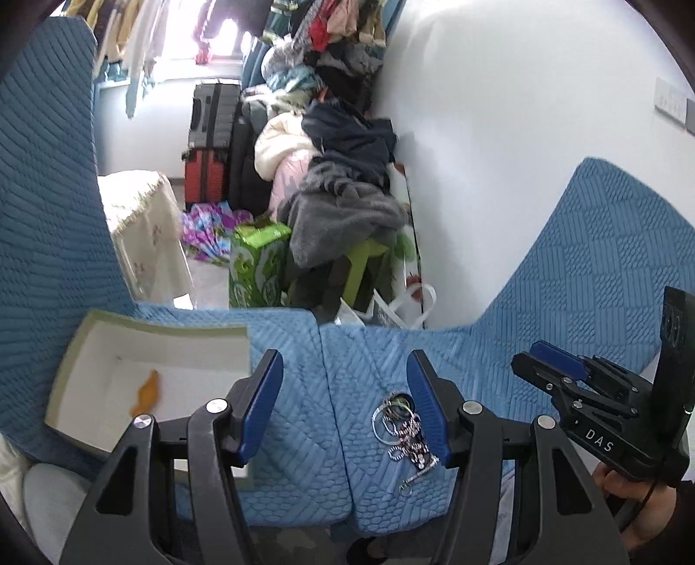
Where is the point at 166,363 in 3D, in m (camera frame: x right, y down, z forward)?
(-0.259, 0.112, 0.317)

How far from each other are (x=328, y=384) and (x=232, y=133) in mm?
1379

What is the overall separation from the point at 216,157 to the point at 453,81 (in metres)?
1.23

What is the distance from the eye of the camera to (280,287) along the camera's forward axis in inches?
39.16

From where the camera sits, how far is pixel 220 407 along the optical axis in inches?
2.94

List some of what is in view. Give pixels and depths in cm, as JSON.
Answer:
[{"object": "open box", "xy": [130, 365], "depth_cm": 29.9}, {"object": "blue quilted cushion", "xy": [296, 348], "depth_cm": 42.0}]

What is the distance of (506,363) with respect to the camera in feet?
1.54

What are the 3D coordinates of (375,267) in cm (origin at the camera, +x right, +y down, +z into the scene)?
(10.9, -6.7, 91.6)

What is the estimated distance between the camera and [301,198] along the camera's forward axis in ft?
2.60

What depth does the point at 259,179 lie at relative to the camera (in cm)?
127.6

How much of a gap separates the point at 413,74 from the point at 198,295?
135.2cm

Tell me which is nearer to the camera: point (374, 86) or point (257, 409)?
point (257, 409)

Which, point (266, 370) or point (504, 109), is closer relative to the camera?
point (266, 370)

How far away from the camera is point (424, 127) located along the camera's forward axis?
86.8cm

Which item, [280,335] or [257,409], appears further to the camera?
[280,335]

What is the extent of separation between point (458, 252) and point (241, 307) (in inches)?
28.93

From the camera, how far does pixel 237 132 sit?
1.16 metres

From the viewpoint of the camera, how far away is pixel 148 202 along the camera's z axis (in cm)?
49.6
